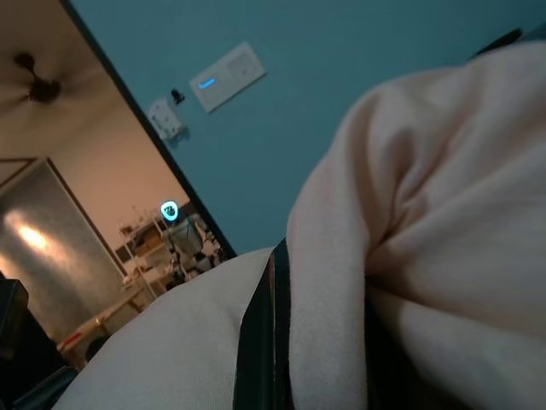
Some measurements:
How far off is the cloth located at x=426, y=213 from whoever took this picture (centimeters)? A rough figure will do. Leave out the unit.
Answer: 7
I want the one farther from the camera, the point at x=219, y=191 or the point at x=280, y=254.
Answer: point at x=219, y=191
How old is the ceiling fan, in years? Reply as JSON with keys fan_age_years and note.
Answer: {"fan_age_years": null, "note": "can't tell the fan's age from a photo"}
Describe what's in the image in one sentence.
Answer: A tilted, dim indoor view with bunched pale fabric in the foreground, a blue-green wall with white electrical plates on it, and a cluttered area with a glowing blue ring and a ceiling fan at left.
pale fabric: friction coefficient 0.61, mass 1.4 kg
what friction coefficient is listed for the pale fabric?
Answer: The pale fabric's listed friction coefficient is 0.61.
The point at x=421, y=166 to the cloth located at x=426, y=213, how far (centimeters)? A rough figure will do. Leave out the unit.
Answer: 1
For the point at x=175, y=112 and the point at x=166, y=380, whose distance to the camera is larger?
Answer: point at x=175, y=112
